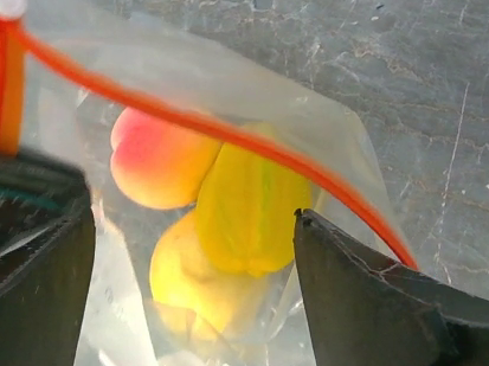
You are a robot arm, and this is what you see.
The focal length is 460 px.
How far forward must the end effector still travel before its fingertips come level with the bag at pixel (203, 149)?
97mm
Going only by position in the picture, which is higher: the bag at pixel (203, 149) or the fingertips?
the bag at pixel (203, 149)
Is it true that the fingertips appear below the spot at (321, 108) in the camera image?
yes
